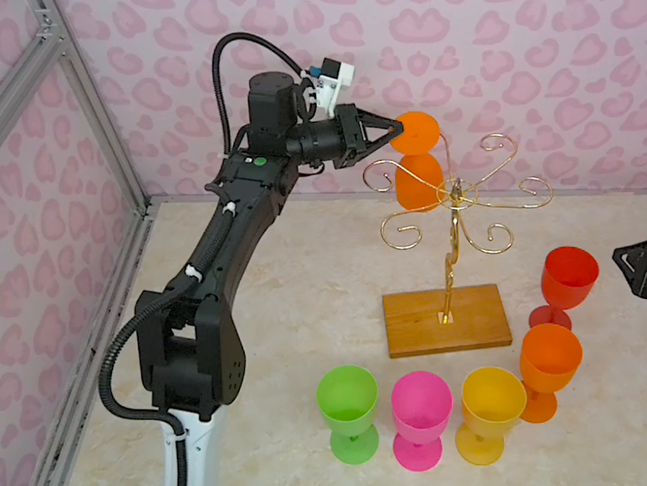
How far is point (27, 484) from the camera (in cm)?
89.8
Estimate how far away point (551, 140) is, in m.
1.165
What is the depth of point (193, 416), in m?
0.601
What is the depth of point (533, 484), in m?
0.856
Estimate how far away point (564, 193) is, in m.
1.248
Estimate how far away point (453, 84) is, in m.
1.068
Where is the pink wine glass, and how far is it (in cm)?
(423, 400), 82.1 cm
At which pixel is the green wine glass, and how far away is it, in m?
(347, 396), 0.829 m
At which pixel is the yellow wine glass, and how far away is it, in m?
(494, 399), 0.804 m
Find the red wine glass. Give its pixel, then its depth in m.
(569, 276), 0.905 m
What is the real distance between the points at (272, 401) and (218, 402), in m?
0.355
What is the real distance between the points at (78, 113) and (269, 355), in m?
0.560
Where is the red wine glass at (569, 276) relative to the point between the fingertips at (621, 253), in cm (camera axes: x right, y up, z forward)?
-2.7, -3.7, 13.5
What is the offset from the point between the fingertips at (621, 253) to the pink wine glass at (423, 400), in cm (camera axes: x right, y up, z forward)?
-26.1, -20.9, 5.1
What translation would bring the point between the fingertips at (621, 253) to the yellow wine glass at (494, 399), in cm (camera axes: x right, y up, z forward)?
-16.4, -20.3, 3.4
